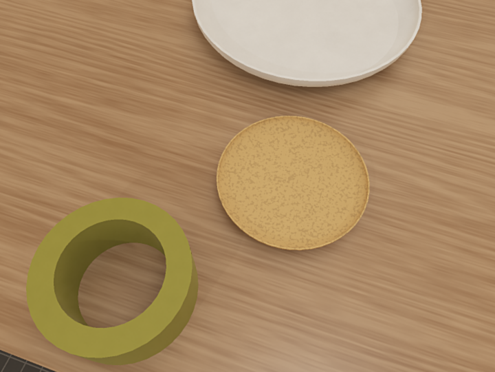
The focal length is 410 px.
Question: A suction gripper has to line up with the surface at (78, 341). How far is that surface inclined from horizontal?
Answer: 0°

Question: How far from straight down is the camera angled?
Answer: 28°

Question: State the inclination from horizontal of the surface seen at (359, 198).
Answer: 32°

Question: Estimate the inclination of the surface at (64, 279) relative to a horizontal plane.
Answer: 90°

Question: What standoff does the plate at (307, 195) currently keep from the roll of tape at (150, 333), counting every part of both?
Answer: 4.2 centimetres

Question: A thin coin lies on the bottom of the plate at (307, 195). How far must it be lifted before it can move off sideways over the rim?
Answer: 1.0 centimetres

